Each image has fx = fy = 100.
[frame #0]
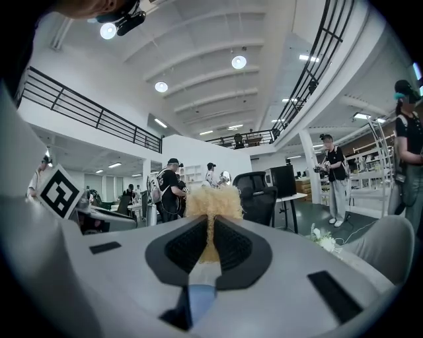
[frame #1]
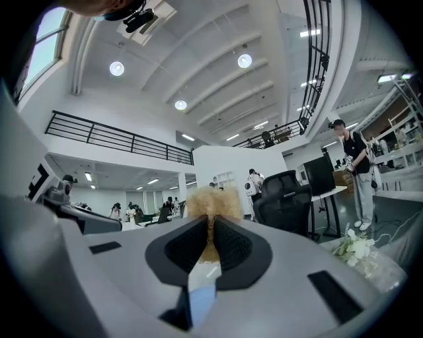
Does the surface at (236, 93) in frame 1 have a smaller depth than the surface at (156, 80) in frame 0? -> Nope
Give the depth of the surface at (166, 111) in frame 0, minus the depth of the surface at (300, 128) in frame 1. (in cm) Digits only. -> 117
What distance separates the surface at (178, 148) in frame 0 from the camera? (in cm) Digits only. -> 420
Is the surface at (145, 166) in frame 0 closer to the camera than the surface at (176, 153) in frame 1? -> Yep
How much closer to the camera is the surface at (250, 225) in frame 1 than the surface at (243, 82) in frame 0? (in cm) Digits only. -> 421
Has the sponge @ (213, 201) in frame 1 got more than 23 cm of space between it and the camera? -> Nope
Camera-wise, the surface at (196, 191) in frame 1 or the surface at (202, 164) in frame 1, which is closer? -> surface at (196, 191) in frame 1
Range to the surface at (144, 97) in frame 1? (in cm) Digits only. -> 364
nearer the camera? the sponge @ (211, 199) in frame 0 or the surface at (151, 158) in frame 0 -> sponge @ (211, 199) in frame 0
